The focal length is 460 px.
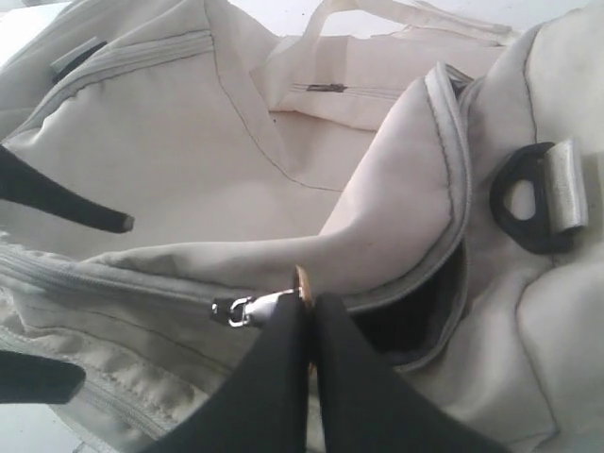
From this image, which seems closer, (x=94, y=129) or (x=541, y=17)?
(x=94, y=129)

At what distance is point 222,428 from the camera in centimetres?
6.5

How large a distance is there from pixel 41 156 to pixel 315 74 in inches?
9.14

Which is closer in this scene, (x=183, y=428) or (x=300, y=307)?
(x=183, y=428)

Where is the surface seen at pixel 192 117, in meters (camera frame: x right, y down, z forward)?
(-0.082, -0.068, 0.355)

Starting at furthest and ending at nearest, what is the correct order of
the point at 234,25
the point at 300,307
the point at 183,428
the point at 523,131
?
the point at 234,25
the point at 523,131
the point at 300,307
the point at 183,428

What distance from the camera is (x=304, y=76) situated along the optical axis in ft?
1.327

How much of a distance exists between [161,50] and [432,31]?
226 mm

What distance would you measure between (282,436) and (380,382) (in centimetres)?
2.1

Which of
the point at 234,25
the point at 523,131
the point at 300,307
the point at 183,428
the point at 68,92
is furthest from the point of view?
the point at 234,25

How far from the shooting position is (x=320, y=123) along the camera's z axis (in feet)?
1.318

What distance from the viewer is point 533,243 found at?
189 millimetres

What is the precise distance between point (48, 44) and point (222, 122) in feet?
0.417

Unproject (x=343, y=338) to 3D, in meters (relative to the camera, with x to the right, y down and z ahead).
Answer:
(0.009, 0.026, 0.092)

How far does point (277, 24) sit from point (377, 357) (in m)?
0.571

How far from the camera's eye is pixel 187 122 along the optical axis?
0.351 m

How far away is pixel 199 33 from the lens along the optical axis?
35.7 centimetres

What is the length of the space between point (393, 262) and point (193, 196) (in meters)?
0.194

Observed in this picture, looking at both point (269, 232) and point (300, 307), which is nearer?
point (300, 307)

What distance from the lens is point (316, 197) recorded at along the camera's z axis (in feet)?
1.154

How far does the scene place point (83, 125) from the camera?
0.943 ft

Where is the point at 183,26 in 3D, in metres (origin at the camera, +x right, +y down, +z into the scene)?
(-0.088, -0.135, 0.351)

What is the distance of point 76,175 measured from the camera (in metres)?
0.277
